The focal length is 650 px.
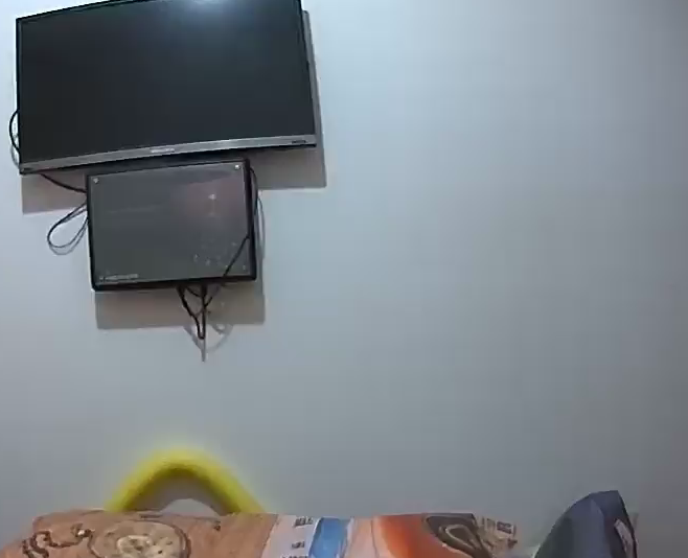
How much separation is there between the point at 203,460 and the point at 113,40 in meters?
1.073

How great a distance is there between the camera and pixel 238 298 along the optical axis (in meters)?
1.545

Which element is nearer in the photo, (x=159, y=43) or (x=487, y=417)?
(x=159, y=43)

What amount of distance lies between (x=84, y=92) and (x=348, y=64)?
65.6cm

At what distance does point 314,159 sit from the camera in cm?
157.8

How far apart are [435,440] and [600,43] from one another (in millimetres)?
1213

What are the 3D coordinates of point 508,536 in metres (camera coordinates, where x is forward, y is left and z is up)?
(0.883, -0.258, -0.362)

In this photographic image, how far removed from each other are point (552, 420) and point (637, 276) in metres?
0.465

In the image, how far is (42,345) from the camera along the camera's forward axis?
1.484 metres

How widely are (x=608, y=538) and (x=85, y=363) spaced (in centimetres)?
138.0

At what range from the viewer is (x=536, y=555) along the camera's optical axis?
5.067ft

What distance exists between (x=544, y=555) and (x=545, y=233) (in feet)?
2.673

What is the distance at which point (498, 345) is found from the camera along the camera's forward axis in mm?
1617

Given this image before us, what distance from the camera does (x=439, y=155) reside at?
5.300 feet

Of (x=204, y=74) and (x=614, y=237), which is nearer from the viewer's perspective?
(x=204, y=74)

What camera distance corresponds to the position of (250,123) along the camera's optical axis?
1495 mm

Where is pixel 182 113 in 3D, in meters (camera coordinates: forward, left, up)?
(1.475, 0.363, 0.402)

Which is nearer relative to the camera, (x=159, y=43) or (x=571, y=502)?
(x=159, y=43)

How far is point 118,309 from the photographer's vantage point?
1511 millimetres

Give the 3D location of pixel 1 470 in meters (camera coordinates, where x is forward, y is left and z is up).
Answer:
(1.453, 0.882, -0.485)

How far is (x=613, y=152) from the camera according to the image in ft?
5.496
